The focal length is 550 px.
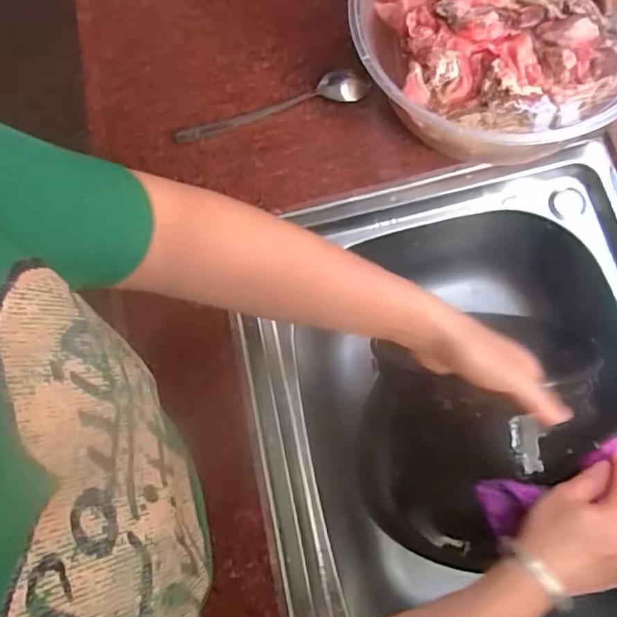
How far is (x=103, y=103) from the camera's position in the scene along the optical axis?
59.5 centimetres

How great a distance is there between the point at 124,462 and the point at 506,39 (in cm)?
46.2

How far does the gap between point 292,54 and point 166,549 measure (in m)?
0.503

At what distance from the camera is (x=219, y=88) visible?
596 millimetres

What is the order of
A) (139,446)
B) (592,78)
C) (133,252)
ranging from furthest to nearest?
(592,78) → (133,252) → (139,446)

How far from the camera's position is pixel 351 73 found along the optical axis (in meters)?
0.575

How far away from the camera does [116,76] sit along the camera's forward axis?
621 mm

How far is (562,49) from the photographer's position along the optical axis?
46.1cm

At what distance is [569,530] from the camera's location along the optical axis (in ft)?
1.242

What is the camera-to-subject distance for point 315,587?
0.496m

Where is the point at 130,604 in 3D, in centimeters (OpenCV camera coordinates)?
(-7.2, 12.1, 25.0)

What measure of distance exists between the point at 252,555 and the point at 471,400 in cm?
22.9

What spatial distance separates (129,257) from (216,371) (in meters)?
0.195

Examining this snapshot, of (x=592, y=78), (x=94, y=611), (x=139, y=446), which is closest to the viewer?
(x=94, y=611)

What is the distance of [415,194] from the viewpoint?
1.795ft

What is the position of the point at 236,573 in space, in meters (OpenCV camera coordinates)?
(-0.058, 0.220, 0.496)

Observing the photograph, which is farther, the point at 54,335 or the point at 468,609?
the point at 468,609

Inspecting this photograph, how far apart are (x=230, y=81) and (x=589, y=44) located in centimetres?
36.2

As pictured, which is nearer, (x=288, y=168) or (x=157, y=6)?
(x=288, y=168)

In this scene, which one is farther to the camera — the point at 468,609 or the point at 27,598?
the point at 468,609

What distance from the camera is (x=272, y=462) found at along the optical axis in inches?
20.21

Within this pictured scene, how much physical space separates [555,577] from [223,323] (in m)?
0.338

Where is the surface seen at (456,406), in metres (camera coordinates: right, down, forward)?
(0.123, 0.080, 0.455)
